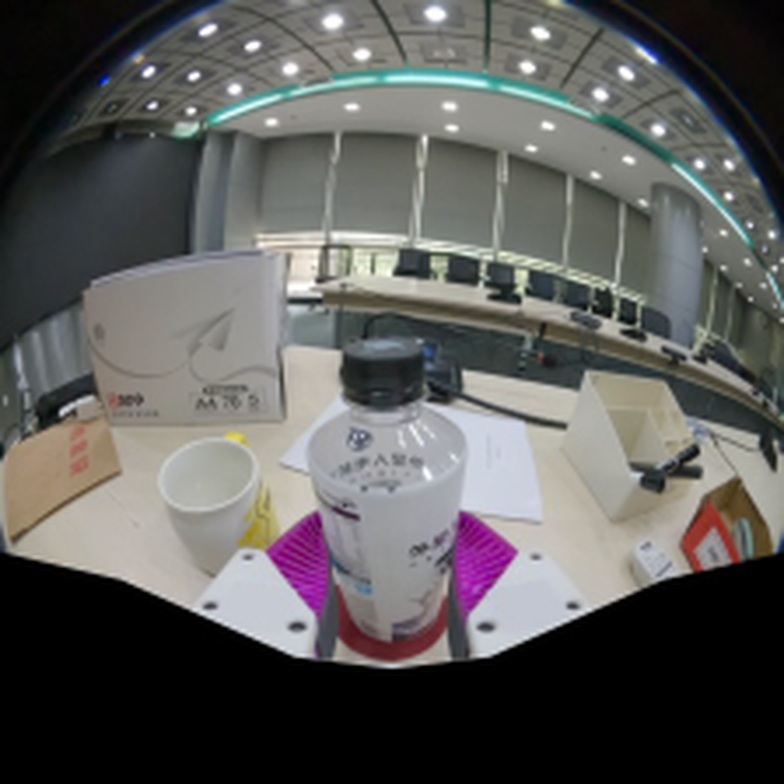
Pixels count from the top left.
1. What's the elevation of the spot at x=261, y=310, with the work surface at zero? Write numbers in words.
one hundred fifty-seven millimetres
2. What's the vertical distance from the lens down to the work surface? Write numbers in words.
two hundred twenty-nine millimetres
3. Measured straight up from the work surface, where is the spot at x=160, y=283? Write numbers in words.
two hundred three millimetres
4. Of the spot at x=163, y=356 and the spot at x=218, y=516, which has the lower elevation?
the spot at x=218, y=516
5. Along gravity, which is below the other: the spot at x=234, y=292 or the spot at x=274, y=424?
the spot at x=274, y=424
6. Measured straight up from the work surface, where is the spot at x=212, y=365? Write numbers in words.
ninety-one millimetres
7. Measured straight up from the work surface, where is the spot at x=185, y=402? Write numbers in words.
forty-one millimetres
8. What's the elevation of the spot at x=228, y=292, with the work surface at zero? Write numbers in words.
one hundred eighty-two millimetres
